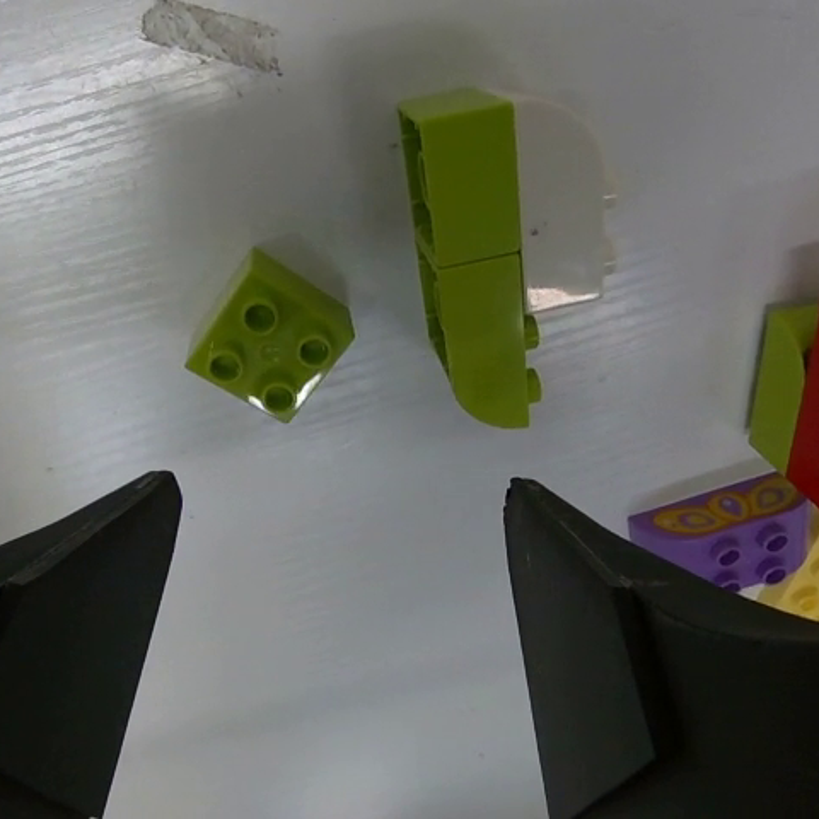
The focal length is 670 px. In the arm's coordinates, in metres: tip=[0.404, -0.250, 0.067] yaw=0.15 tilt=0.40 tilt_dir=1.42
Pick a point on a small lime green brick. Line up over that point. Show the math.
Small lime green brick: pixel (275, 333)
Going straight down, the gripper lands at: (318, 384)
Gap right in the picture ≈ -0.012 m
Gap up in the picture ≈ 0.024 m
Picture right, in the arm's axes = (cos(yaw), sin(yaw)) = (cos(0.15), sin(0.15)) = (0.989, 0.149)
Picture up, in the arm's axes = (-sin(yaw), cos(yaw)) = (-0.149, 0.989)
Move = gap right × picture right + gap up × picture up = -0.012 × (0.989, 0.149) + 0.024 × (-0.149, 0.989) = (-0.015, 0.022) m
New position = tip + move = (0.404, -0.250) + (-0.015, 0.022) = (0.389, -0.228) m
Distance to move = √((-0.015)² + 0.022²) = 0.027 m
Already lined up (within 0.02 m)? 0.027 ≥ 0.02, so no
